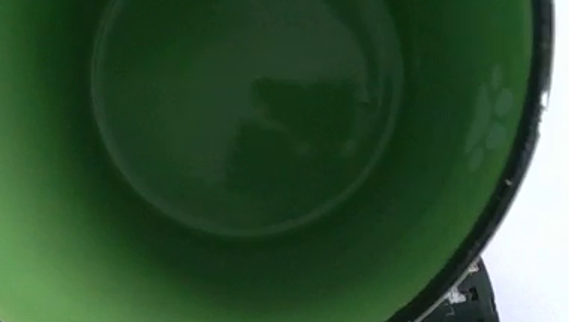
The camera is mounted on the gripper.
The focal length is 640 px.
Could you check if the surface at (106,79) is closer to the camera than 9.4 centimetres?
No.

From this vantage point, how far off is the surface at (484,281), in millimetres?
Depth: 301 millimetres.

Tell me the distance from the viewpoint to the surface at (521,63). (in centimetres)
8.2 centimetres or so.

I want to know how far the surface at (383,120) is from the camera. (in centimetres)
Maybe 14.6 centimetres.

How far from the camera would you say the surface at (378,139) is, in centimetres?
The surface at (378,139) sits about 14.7 centimetres away.

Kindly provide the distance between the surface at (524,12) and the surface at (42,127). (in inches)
I get 3.9 inches.

